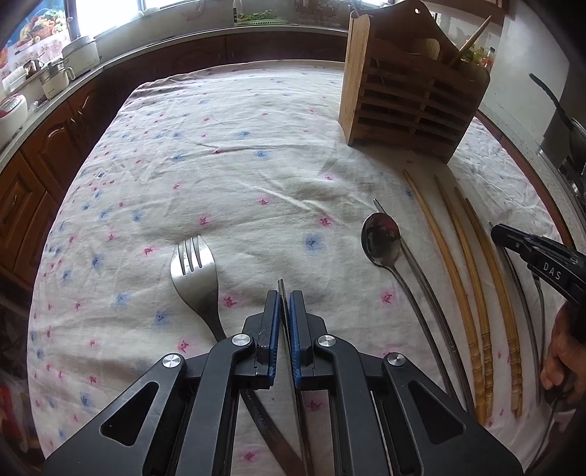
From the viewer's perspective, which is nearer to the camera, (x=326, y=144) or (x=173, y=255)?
(x=173, y=255)

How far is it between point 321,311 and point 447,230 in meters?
0.135

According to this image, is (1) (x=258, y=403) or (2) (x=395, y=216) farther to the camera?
(2) (x=395, y=216)

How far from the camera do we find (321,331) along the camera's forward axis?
0.084 m

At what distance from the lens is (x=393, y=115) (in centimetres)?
17.9

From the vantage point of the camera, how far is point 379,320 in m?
0.122

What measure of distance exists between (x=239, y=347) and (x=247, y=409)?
58 mm

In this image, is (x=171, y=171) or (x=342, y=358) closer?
(x=342, y=358)

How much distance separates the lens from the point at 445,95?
0.470 feet

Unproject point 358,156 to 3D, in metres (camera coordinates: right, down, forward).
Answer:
(0.075, -0.082, 0.201)

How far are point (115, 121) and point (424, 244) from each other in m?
0.454

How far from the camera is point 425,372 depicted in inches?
4.03

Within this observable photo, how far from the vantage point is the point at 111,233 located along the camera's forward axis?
0.147 metres

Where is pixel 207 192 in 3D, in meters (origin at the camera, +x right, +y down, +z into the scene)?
(-0.059, -0.038, 0.170)

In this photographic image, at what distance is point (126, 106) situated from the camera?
11.77 inches

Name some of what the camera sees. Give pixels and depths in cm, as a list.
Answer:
- thin metal chopstick (281, 286): 13.2 cm
- steel fork (194, 264): 12.8 cm
- spoon (381, 238): 13.9 cm

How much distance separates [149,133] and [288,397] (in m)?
0.302

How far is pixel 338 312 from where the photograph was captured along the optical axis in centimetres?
12.5
